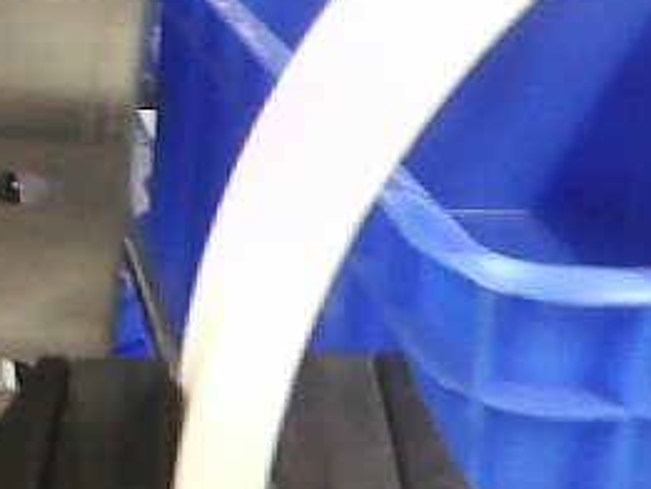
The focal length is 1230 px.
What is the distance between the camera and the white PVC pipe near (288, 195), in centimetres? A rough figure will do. 10
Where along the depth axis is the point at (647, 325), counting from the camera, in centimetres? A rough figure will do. 27
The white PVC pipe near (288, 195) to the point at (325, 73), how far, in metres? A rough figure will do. 0.01
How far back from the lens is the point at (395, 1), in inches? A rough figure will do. 4
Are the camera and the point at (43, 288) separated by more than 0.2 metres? Yes
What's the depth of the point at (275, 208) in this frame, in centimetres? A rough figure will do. 10
